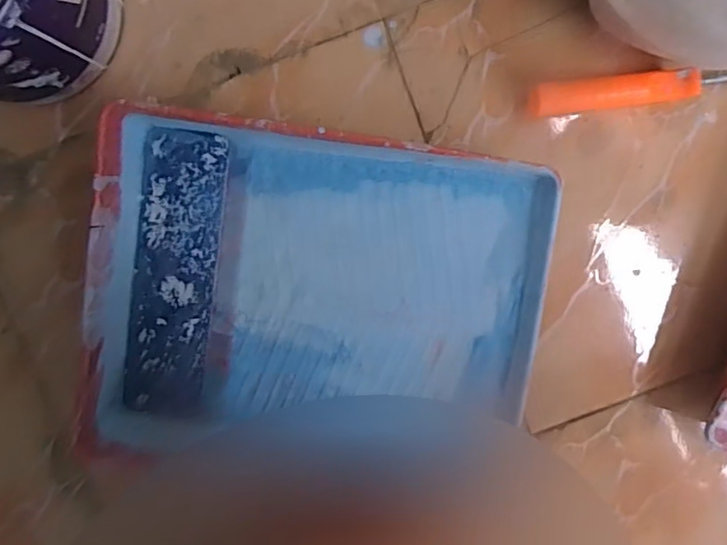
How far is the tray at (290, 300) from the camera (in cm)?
48.1
